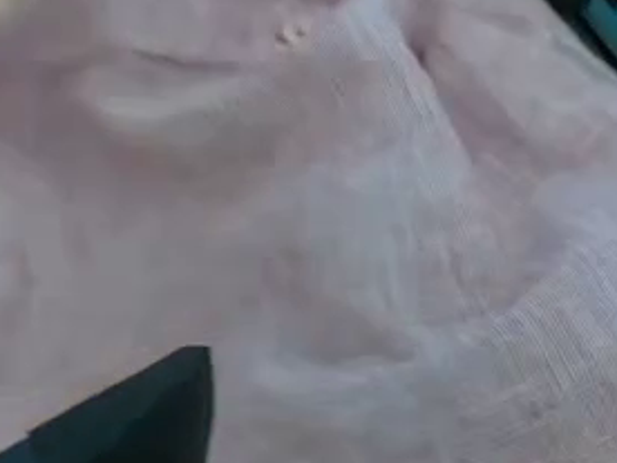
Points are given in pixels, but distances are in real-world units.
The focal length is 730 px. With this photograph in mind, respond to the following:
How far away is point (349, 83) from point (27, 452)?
173mm

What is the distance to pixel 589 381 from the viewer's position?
15.8 cm

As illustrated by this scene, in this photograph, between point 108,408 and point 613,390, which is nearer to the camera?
point 108,408

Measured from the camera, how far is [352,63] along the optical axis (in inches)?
9.00

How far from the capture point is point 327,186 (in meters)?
0.211

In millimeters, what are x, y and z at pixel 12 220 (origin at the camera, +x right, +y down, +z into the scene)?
(-107, -4, 269)

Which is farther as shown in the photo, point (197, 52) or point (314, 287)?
point (197, 52)

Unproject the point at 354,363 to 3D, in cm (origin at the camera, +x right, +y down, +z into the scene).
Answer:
(1.2, 3.3, 17.8)

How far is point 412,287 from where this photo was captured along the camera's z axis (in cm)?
18.4

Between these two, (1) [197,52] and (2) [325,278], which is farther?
(1) [197,52]

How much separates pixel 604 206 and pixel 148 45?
16.7 centimetres

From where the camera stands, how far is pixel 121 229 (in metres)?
0.271

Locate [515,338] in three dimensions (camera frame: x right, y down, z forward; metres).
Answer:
(0.049, 0.025, 0.167)

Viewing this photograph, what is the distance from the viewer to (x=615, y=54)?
0.339m

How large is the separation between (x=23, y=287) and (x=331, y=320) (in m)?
0.125

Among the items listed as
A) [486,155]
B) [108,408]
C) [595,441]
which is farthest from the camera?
[486,155]

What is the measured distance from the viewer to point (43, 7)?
0.878 feet

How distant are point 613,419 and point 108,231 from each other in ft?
0.612

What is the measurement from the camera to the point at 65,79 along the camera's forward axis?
27.1cm

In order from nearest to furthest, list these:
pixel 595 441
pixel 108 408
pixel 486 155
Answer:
1. pixel 108 408
2. pixel 595 441
3. pixel 486 155

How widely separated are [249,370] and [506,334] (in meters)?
0.067

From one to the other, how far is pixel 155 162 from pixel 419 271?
121mm

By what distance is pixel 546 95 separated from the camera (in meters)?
0.235
